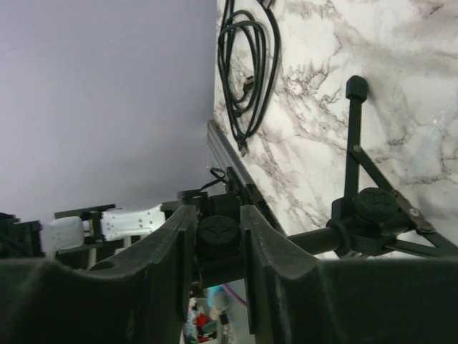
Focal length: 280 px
The estimated width of the round black knob @ (x=376, y=204) is 22 millimetres.
